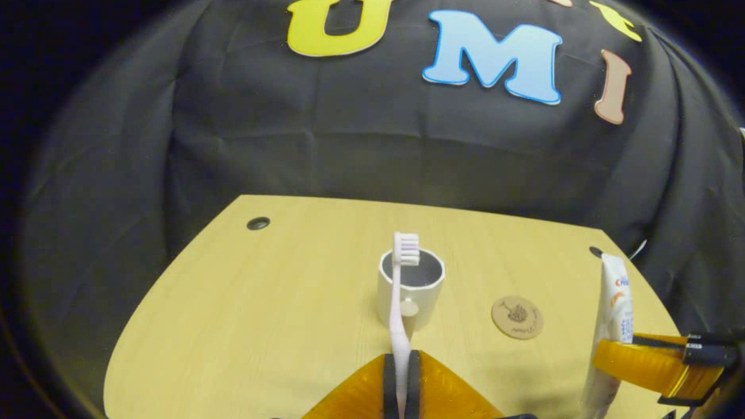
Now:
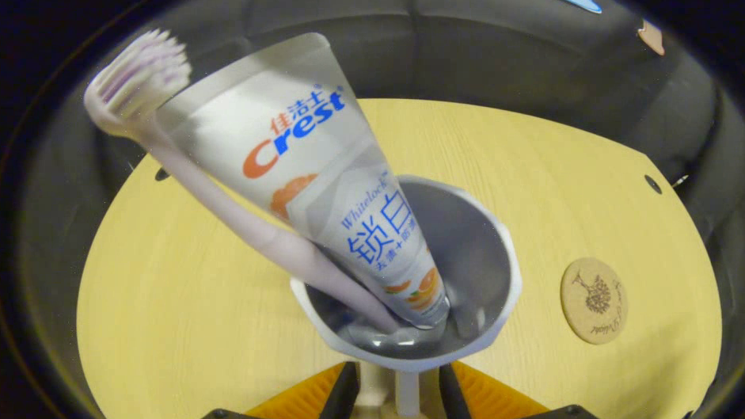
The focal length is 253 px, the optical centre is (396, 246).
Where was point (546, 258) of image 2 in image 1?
[481, 294]
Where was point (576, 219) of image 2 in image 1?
[510, 275]
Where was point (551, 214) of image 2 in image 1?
[491, 273]
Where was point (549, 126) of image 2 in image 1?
[512, 217]
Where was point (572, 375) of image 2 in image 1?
[495, 354]
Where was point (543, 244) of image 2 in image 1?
[480, 288]
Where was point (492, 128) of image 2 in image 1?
[466, 223]
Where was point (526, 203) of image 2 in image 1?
[474, 267]
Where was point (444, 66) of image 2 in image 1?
[440, 178]
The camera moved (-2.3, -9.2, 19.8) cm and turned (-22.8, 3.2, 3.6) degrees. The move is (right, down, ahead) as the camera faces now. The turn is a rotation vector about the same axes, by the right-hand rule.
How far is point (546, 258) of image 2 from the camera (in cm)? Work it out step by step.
In image 1: (481, 294)
Lens distortion: too large to triangulate
Depth ≈ 20.7 cm
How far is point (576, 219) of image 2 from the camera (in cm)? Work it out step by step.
In image 1: (510, 275)
Lens distortion: too large to triangulate
Depth ≈ 23.8 cm
